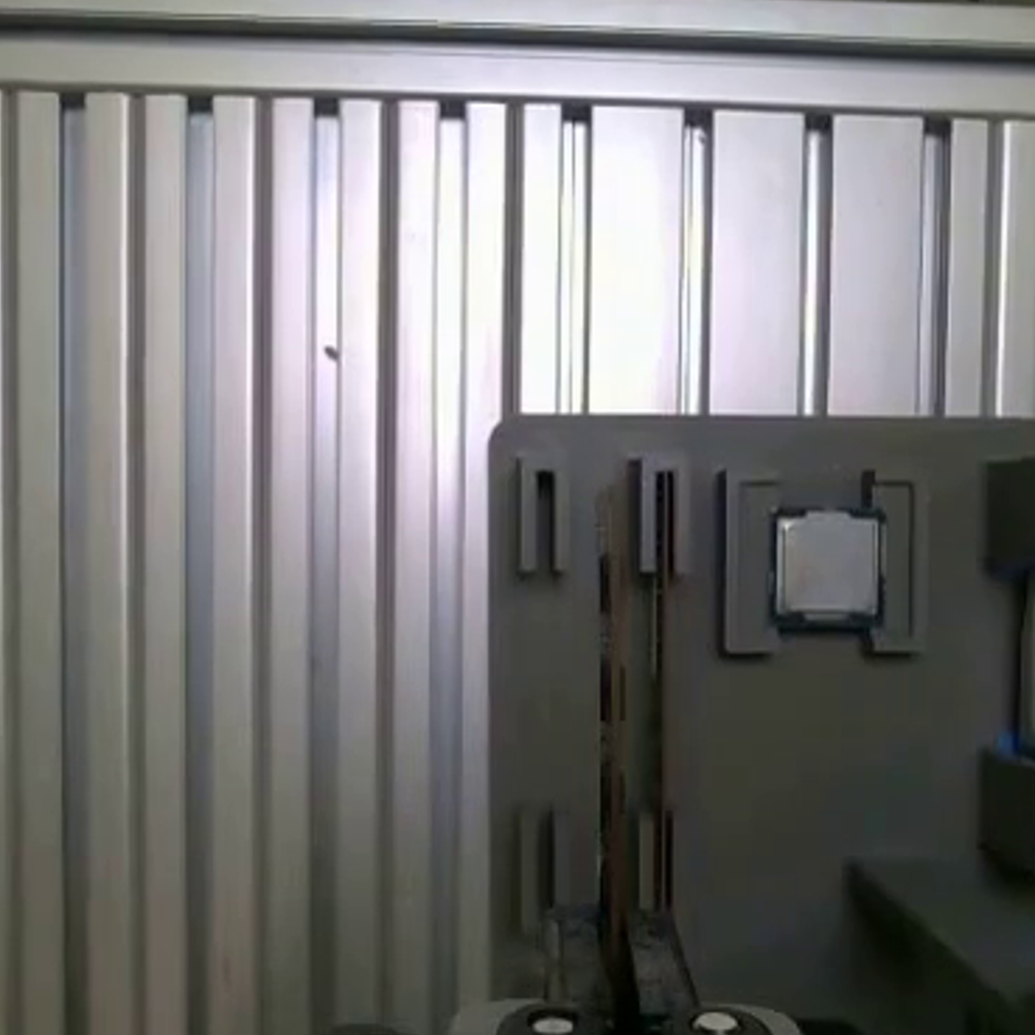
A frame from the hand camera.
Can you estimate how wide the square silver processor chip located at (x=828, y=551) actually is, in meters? 0.034 m
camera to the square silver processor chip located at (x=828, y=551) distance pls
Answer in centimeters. 34.2 cm
